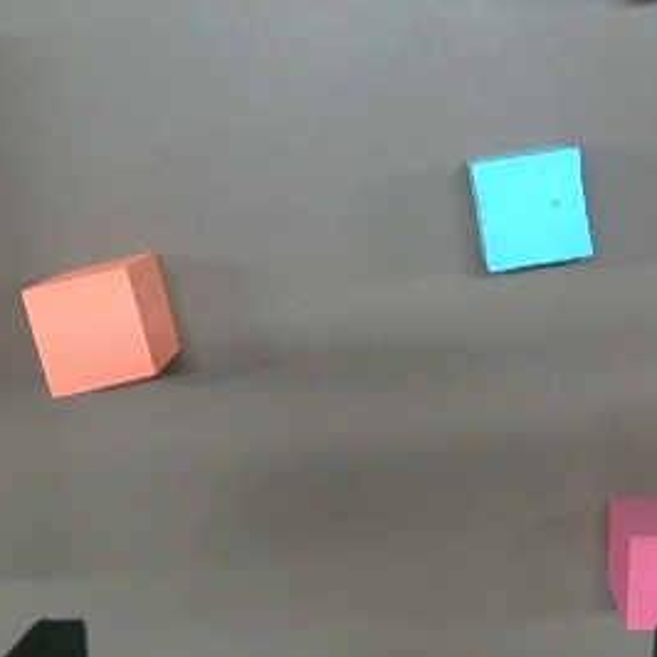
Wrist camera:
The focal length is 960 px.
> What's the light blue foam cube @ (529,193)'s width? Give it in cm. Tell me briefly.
Probably around 5.7 cm.
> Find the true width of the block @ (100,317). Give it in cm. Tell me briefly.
Roughly 7.4 cm.
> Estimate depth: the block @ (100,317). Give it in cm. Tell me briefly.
Somewhere near 52.1 cm.
